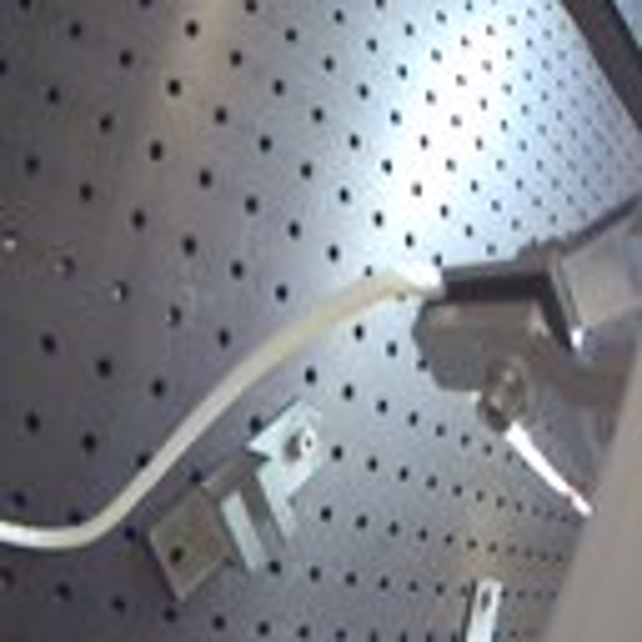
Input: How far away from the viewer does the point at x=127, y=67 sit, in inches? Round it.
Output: 9
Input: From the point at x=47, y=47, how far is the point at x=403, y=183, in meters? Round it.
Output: 0.20
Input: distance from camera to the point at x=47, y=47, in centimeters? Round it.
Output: 19
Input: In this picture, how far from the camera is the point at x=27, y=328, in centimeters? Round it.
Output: 19
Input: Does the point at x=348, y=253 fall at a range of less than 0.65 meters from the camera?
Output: yep
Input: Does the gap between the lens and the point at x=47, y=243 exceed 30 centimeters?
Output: nope
